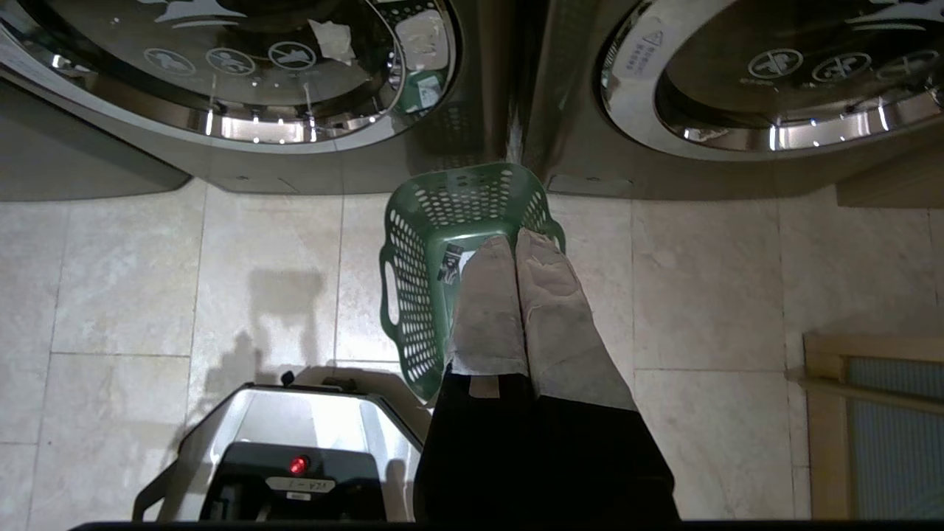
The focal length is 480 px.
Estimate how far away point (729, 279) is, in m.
1.07
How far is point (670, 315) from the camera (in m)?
1.06
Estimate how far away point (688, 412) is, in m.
1.03
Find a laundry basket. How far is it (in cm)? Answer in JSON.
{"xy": [442, 243], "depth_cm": 109.9}
